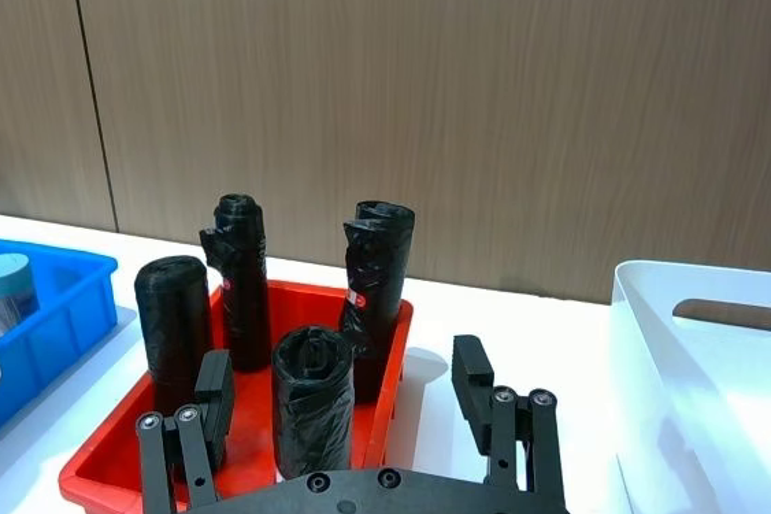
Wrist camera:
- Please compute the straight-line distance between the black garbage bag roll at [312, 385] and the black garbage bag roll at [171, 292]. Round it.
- Estimated: 12 cm.
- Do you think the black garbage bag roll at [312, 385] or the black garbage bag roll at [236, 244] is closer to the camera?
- The black garbage bag roll at [312, 385].
